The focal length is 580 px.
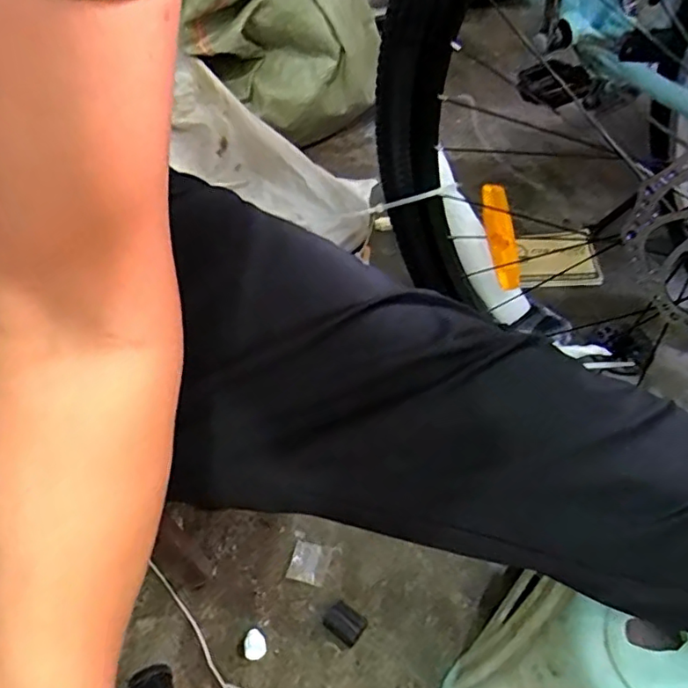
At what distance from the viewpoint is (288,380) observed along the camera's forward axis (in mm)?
298

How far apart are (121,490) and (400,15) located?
412mm

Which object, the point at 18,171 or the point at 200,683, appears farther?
the point at 200,683

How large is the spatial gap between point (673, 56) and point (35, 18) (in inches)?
24.62

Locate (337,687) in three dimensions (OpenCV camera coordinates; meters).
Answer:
(-0.006, 0.308, 0.515)

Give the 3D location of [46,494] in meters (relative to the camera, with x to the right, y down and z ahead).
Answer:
(-0.120, 0.060, 0.232)

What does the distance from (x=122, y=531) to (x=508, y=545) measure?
197 mm

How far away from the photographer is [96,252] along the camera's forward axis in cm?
21.3

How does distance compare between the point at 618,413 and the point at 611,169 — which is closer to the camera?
the point at 618,413

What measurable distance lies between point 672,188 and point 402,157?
234mm

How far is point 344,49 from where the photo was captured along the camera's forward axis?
35.03 inches

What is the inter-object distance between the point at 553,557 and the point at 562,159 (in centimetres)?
81.7

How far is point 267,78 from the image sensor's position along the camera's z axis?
2.902 feet

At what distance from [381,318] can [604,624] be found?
0.743 ft

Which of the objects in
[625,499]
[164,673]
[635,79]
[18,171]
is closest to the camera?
[18,171]

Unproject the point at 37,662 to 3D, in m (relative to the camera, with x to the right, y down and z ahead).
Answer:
(-0.124, 0.129, 0.233)

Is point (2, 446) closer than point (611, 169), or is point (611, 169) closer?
point (2, 446)

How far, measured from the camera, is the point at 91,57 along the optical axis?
0.568 feet

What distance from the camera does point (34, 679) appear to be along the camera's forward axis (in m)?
0.233

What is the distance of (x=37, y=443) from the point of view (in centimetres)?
23.2

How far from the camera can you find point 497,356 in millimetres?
298

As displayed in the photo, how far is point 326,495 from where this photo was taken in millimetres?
315

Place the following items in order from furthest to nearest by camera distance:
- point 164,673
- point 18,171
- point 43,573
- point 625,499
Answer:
point 164,673, point 625,499, point 43,573, point 18,171
